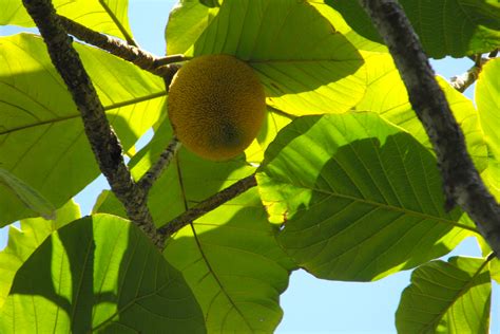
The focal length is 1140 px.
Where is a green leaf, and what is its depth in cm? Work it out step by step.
Location: (357, 198)
Edge pixels: (266, 158), (458, 242)
Span in the image = √((458 - 266)² + (242 - 158)²) = 210 px
Actual span ≈ 23.2 cm
Distance from the camera = focal length × actual span / span in the image = 1140 × 23.2 / 210 = 125.9 cm
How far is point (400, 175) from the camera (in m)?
1.25
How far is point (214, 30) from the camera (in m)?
1.31
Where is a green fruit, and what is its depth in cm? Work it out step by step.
Location: (216, 106)
Edge pixels: (212, 55), (220, 160)
Span in the image = √((220 - 212)² + (160 - 55)²) = 105 px
Actual span ≈ 11.7 cm
Distance from the camera = focal length × actual span / span in the image = 1140 × 11.7 / 105 = 127.0 cm
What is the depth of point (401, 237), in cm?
129.0
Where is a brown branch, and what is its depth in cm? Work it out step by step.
Location: (122, 49)
Edge pixels: (59, 19), (175, 70)
Span in the image = √((175 - 59)² + (70 - 19)²) = 127 px
Actual span ≈ 14.6 cm
Distance from the camera = focal length × actual span / span in the image = 1140 × 14.6 / 127 = 131.1 cm
